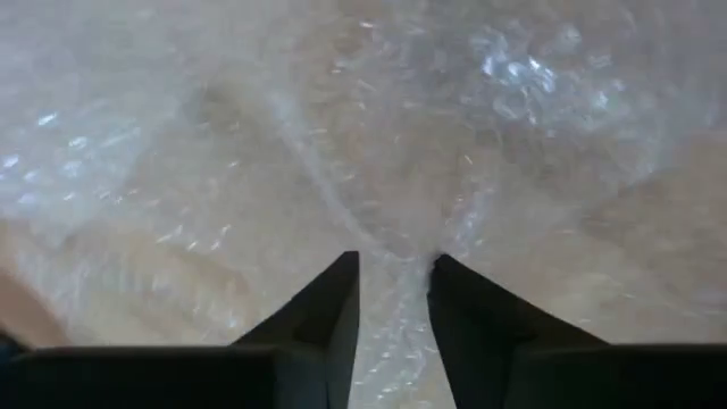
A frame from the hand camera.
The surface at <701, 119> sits 11 cm from the camera.
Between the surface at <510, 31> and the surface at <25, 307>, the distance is 30 cm.
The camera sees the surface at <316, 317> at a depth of 7 cm.
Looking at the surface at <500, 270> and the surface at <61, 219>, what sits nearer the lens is the surface at <500, 270>.
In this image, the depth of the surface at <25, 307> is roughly 22 cm.
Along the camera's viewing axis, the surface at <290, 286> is 17 cm out.
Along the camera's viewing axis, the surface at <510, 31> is 11 cm out.
